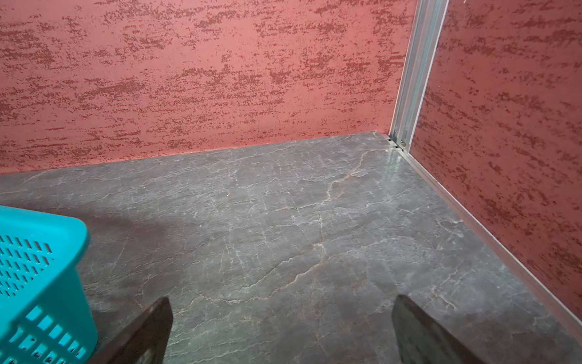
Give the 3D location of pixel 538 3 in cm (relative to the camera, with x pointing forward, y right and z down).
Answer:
(24.6, 25.2, -17.0)

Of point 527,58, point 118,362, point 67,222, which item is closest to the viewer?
point 118,362

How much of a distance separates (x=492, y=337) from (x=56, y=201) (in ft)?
1.933

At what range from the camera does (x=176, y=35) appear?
357 millimetres

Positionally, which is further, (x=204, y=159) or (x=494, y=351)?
(x=204, y=159)

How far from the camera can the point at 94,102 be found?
15.40 inches

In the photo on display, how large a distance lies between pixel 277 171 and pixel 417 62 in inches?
12.10

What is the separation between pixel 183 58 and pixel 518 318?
0.513 meters

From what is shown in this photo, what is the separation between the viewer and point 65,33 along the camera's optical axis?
33.5 cm

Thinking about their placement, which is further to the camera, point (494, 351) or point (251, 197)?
point (251, 197)

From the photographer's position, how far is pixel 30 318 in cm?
12.5

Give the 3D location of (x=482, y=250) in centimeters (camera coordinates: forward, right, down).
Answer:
(25.4, 20.5, 6.9)

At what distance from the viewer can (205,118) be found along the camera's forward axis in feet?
1.421

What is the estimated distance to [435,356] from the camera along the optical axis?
7.2 centimetres

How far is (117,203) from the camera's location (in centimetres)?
34.2

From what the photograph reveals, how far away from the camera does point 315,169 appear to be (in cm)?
39.0

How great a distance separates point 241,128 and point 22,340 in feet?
1.266

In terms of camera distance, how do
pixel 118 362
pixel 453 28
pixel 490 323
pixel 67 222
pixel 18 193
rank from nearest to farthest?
pixel 118 362 < pixel 67 222 < pixel 490 323 < pixel 453 28 < pixel 18 193

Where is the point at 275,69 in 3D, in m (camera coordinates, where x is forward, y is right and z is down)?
(0.405, -0.029, -0.188)

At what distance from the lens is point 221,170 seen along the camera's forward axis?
40.4cm

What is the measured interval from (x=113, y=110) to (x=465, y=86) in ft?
1.919

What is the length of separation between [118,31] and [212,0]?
0.159 meters

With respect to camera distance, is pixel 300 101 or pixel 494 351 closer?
pixel 494 351
